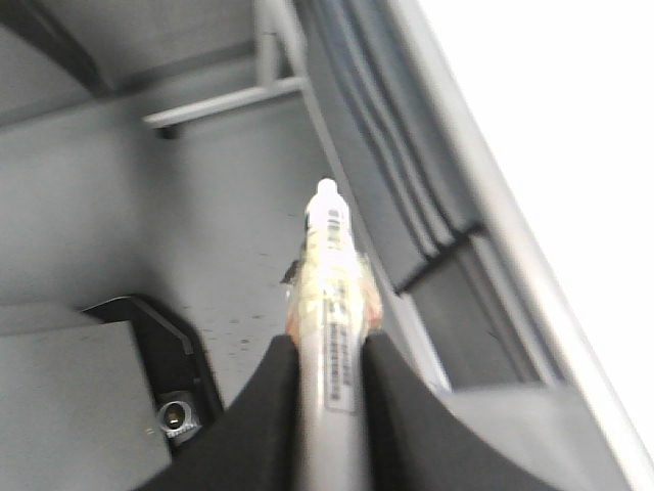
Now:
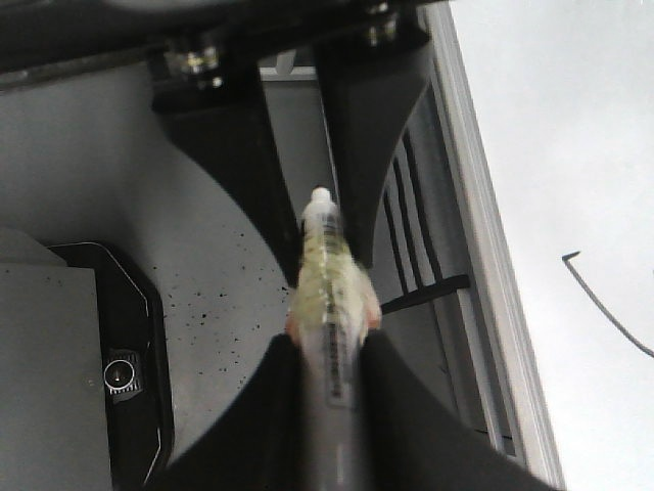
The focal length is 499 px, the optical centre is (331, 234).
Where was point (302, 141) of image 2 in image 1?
[299, 149]
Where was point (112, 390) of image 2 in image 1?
[171, 432]
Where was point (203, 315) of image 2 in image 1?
[243, 341]
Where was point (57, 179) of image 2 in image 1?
[75, 245]
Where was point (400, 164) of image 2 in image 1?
[389, 133]
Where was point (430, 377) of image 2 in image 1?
[484, 349]
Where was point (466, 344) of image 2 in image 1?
[499, 292]
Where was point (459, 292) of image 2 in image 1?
[477, 241]
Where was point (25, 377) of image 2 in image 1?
[81, 436]
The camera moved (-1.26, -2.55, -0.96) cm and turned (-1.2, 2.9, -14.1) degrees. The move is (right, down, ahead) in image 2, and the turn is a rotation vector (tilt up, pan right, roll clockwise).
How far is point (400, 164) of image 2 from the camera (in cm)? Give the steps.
Match in image 1: (389, 133)
Lens distortion: small
With the camera's turn undone = (389, 133) rotated by (1.2, -2.9, 14.1) degrees = (388, 137)
Disparity in y = 137 - 164 = -27 px
Pixels from centre = 137 - 234 = -97 px
Depth = (focal length × move down - pixels from centre × move ahead) / disparity = (499 × (-2.55) - (-97) × (-0.96)) / (-27) = (-1272.45 - 93.12) / (-27) = -1365.57 / (-27) = 50.6 cm
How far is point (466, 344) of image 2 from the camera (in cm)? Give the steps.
Match in image 1: (499, 292)
Lens distortion: small
With the camera's turn undone = (499, 292) rotated by (1.2, -2.9, 14.1) degrees = (454, 316)
Disparity in y = 316 - 344 = -28 px
Pixels from centre = 316 - 234 = 82 px
Depth = (focal length × move down - pixels from centre × move ahead) / disparity = (499 × (-2.55) - 82 × (-0.96)) / (-28) = (-1272.45 - (-78.72)) / (-28) = -1193.73 / (-28) = 42.6 cm
